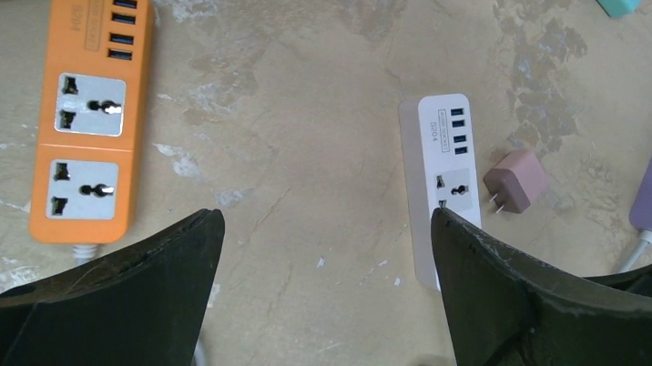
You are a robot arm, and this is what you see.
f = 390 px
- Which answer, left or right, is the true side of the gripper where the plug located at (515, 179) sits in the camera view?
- Right.
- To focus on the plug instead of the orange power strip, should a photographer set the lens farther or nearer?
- Farther.
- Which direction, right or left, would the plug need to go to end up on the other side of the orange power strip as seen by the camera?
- Left.
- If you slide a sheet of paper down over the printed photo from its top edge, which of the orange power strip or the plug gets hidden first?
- The orange power strip.
